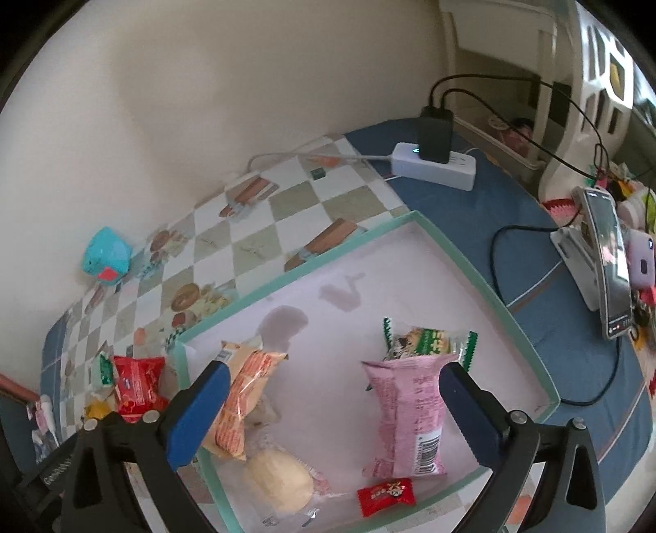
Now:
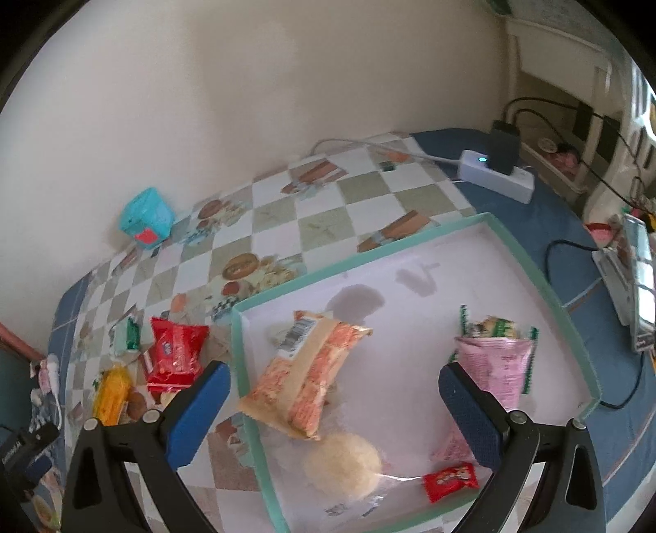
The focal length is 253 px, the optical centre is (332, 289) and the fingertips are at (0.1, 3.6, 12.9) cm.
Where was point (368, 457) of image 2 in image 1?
[288, 476]
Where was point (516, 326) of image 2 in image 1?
[447, 335]
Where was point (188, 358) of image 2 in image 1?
[146, 390]
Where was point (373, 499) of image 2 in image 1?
[309, 511]
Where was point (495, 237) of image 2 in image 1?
[427, 235]
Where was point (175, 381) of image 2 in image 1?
[139, 411]
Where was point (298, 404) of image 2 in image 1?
[220, 430]
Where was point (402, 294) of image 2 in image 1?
[326, 311]
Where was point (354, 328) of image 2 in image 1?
[268, 355]
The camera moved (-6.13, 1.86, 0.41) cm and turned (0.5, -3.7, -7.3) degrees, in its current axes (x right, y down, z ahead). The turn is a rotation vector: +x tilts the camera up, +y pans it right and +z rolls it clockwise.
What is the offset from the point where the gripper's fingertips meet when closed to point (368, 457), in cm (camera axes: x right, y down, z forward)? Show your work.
In image 1: (288, 476)
Lens distortion: too large to triangulate
Depth by eye ≈ 14.0 cm
Right of the camera ≈ 2.4 cm
Down from the camera ≈ 11.2 cm
From the fingertips = (right, down, depth) - fingertips = (2.4, 11.2, 14.0) - (0.1, 3.6, 12.9) = (2.3, 7.6, 1.1) cm
Between the fingers? no
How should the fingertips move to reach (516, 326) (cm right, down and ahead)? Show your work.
In image 1: (447, 335)
Lens distortion: too large to triangulate
Depth by eye ≈ 17.3 cm
Right of the camera ≈ 15.8 cm
Down from the camera ≈ 3.2 cm
From the fingertips = (right, down, depth) - fingertips = (15.8, 3.2, 17.3) - (0.1, 3.6, 12.9) = (15.7, -0.4, 4.4) cm
Between the fingers? no
